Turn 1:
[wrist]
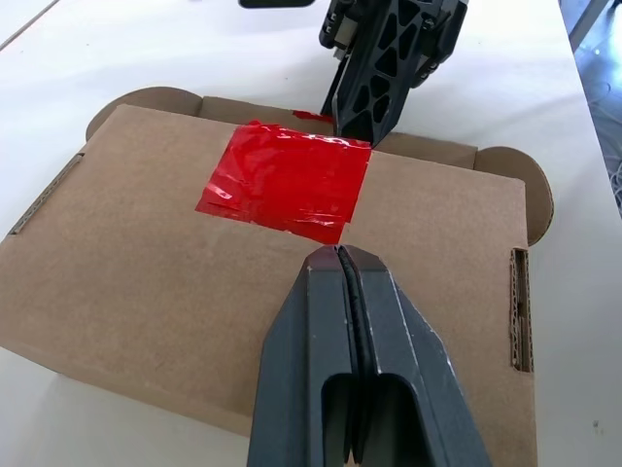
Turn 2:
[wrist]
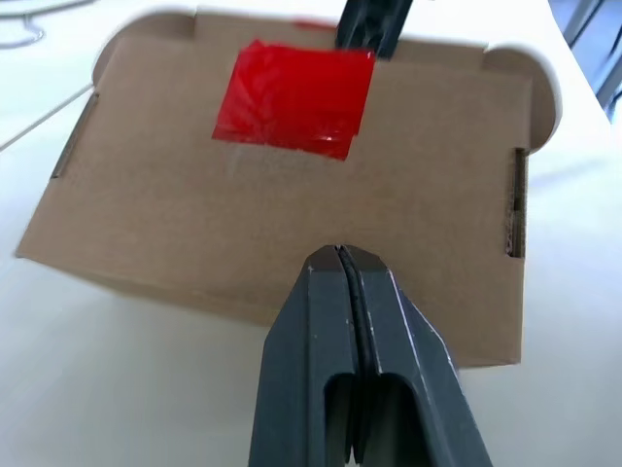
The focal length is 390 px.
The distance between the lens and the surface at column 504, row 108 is 11 centimeters.
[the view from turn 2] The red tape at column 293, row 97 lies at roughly 11 centimeters from the camera.
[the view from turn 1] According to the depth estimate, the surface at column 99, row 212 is 11 centimeters from the camera.
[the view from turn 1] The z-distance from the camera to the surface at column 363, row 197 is 12 centimeters.
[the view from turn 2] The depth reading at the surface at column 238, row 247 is 10 centimeters.
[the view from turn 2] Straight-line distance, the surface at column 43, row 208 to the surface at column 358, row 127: 10 centimeters.
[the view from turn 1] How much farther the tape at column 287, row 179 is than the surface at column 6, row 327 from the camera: 3 centimeters.
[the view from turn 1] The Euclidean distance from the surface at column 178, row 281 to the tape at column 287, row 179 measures 4 centimeters.
